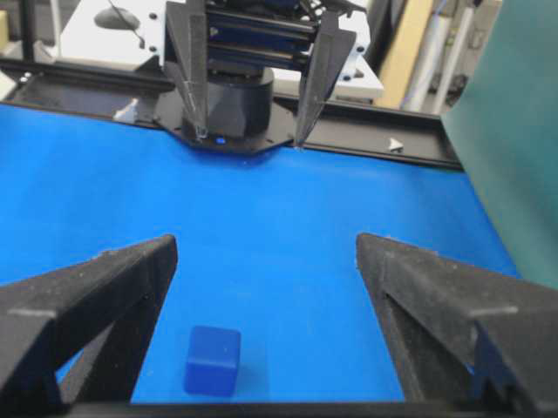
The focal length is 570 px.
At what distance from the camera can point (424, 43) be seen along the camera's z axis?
2061 mm

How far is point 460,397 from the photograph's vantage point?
11.4 centimetres

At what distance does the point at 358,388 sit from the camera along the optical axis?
1.574 ft

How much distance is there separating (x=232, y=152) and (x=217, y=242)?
174mm

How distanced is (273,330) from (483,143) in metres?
0.451

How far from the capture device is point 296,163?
2.471ft

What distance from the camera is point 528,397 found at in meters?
0.078

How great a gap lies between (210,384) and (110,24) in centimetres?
93.1

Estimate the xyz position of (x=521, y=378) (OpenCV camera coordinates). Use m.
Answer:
(0.034, 0.022, 0.078)

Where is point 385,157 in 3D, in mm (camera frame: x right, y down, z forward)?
(155, -84, 802)

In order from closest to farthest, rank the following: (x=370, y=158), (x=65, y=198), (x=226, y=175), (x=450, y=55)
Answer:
(x=65, y=198) → (x=226, y=175) → (x=370, y=158) → (x=450, y=55)

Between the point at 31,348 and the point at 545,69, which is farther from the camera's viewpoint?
the point at 545,69

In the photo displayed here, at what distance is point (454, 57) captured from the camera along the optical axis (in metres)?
1.963

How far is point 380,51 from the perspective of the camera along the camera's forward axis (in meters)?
2.081

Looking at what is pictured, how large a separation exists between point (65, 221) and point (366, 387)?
13.09 inches

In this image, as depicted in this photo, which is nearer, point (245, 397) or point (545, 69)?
point (245, 397)

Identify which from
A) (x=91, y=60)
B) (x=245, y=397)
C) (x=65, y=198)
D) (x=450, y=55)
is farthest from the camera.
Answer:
(x=450, y=55)

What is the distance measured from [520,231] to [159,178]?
1.401 feet

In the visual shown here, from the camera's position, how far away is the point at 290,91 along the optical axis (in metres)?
1.064

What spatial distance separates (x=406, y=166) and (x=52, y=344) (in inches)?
29.70

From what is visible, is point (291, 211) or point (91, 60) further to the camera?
point (91, 60)

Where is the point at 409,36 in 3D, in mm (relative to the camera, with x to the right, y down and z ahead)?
(475, -642, 2016)

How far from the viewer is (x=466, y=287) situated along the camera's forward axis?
0.332 feet
